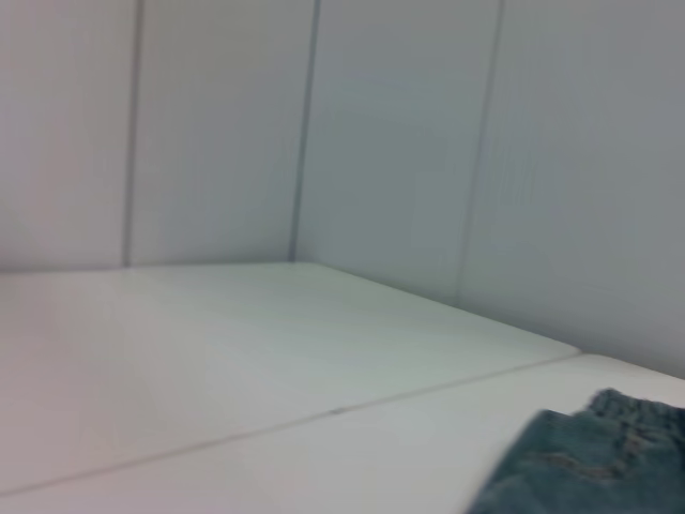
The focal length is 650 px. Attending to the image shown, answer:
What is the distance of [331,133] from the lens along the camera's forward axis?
1290mm

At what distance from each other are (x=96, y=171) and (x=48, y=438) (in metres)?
0.615

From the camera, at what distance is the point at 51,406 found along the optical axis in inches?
19.37

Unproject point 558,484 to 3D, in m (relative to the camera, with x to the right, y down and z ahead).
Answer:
(0.162, 0.164, 0.478)

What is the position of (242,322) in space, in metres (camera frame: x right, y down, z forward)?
(-0.114, 0.078, 0.801)

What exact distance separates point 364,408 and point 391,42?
79.7 cm

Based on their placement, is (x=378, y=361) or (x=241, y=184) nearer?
(x=378, y=361)

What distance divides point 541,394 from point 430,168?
53.1 centimetres

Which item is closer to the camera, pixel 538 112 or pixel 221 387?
pixel 221 387

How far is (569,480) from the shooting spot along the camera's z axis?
1.594ft

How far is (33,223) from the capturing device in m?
0.927

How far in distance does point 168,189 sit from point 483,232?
0.527 meters

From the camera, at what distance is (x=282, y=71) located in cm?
123.0

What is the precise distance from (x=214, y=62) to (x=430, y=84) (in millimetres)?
373

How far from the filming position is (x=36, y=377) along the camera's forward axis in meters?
0.539

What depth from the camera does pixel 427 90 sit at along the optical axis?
114.8cm

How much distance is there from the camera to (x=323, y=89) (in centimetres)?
129.1

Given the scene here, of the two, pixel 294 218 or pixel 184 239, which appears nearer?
pixel 184 239

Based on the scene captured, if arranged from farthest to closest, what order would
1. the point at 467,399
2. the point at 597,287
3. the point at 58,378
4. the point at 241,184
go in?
the point at 241,184
the point at 597,287
the point at 467,399
the point at 58,378

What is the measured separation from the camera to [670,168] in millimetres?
893

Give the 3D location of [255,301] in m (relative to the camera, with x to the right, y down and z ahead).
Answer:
(-0.113, 0.059, 0.919)

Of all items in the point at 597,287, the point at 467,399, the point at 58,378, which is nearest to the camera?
the point at 58,378

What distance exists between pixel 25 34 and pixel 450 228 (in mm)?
706
